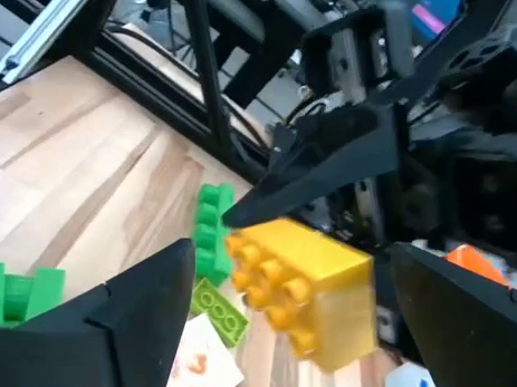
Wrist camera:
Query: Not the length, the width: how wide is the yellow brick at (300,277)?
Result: 0.035 metres
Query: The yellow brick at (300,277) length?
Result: 0.058 metres
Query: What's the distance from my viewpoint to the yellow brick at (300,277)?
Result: 0.105 metres
